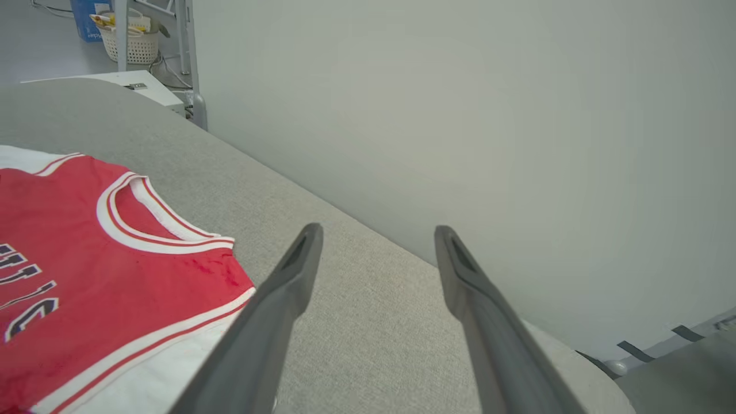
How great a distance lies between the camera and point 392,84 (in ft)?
1.606

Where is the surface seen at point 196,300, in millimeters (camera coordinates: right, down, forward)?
(-156, 87, 254)

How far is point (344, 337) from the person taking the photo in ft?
0.939

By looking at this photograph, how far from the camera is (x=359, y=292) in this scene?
333 millimetres

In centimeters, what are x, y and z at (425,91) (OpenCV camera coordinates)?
(9.7, -18.9, 46.7)

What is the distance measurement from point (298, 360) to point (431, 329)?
0.511ft

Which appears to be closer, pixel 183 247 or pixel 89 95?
pixel 183 247

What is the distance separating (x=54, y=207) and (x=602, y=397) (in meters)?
0.670

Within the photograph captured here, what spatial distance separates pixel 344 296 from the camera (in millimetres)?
321

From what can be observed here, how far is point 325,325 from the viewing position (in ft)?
0.947

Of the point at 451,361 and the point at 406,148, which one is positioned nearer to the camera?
the point at 451,361

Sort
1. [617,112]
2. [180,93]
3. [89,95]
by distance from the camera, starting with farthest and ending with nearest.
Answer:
[180,93], [89,95], [617,112]

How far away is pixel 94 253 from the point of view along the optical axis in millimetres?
258

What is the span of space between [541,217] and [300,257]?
500 mm

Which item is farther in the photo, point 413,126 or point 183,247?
point 413,126

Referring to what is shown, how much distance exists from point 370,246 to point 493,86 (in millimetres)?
298

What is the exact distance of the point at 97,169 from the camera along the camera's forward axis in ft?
1.080

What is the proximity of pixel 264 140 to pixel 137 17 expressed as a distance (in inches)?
47.85

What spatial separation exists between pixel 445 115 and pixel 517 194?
18.1 cm

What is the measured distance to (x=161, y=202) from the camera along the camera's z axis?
330 mm

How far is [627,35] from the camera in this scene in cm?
31.8

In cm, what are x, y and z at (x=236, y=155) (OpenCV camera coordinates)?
(-21.4, -8.2, 45.9)

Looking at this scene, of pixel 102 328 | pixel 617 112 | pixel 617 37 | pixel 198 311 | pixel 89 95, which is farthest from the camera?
pixel 89 95
